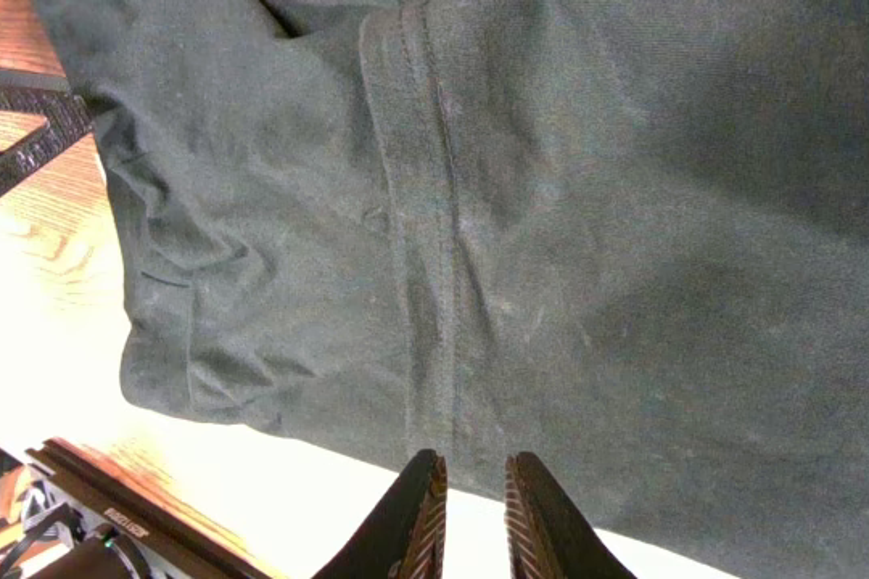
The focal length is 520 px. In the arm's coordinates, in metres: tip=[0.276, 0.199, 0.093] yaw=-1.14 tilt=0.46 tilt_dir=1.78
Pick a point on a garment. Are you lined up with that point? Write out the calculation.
Garment: pixel (576, 230)
Going straight down, the gripper lands at: (601, 304)
Offset right in the image ≈ -0.010 m
Offset up in the image ≈ 0.026 m
Image right, in the arm's axes = (cos(yaw), sin(yaw)) = (cos(-1.14), sin(-1.14)) = (0.418, -0.909)
Image up, in the arm's axes = (-sin(yaw), cos(yaw)) = (0.909, 0.418)
Move = offset right · image right + offset up · image up = -0.010 · (0.418, -0.909) + 0.026 · (0.909, 0.418) = (0.019, 0.020) m
Target = tip + move = (0.276, 0.199) + (0.019, 0.020) = (0.295, 0.219) m
Length of the move = √(0.019² + 0.020²) = 0.028 m
Lined up (within 0.02 m)? 0.028 ≥ 0.02, so no
